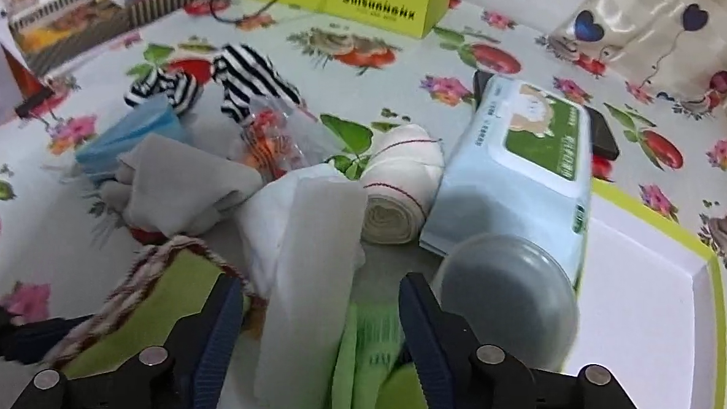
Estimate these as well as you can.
Is the white cloth at (405, 167)'s width bigger than 9cm?
No
how long is the thing, the white cloth at (405, 167)
Report lengths in cm.
7.4cm
